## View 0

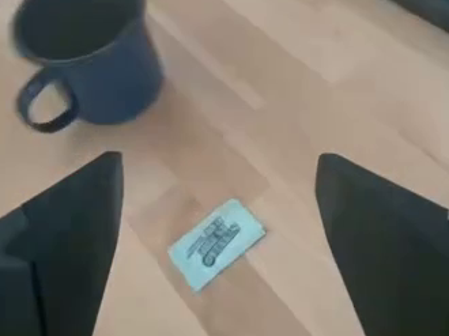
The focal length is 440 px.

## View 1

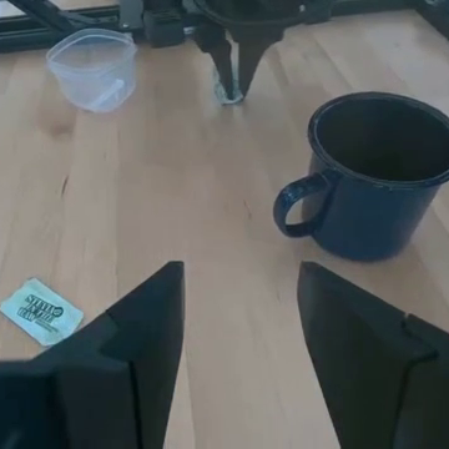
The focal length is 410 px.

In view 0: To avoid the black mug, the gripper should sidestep right.
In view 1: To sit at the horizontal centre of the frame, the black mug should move left.
